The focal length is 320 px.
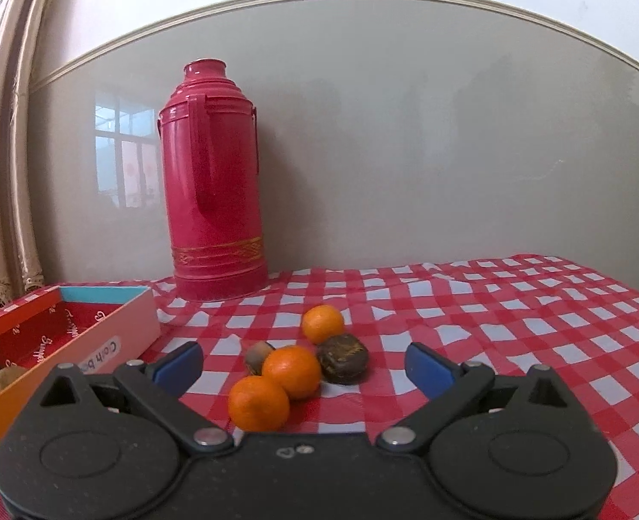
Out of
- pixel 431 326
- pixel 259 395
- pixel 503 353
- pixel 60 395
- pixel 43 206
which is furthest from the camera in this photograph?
pixel 43 206

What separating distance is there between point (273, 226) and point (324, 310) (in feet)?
0.989

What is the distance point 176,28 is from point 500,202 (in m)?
0.739

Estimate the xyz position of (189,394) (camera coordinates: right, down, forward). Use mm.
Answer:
(-102, 106, 220)

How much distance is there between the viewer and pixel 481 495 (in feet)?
0.120

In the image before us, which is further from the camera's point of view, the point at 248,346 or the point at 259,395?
the point at 248,346

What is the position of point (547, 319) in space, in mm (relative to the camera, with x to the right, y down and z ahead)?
(257, 64, 287)

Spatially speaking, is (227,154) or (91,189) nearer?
(227,154)

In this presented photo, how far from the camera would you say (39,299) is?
0.913 ft

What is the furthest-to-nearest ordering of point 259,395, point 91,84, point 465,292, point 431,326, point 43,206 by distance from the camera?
point 43,206, point 91,84, point 465,292, point 431,326, point 259,395

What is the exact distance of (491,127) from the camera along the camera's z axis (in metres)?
0.504

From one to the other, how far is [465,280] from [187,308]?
39.9 centimetres

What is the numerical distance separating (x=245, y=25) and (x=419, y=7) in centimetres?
34.3

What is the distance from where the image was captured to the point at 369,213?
0.549 metres

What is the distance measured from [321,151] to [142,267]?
42.2 cm

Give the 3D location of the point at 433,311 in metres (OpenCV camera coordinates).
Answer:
(0.129, 0.058, 0.340)

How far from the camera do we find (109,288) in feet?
1.031

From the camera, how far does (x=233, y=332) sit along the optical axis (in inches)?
12.92

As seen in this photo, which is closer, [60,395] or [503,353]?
[60,395]

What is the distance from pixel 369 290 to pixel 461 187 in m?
0.280

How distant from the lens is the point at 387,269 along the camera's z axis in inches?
20.71

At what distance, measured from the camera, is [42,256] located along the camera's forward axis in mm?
591

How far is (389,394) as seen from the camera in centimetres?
21.2
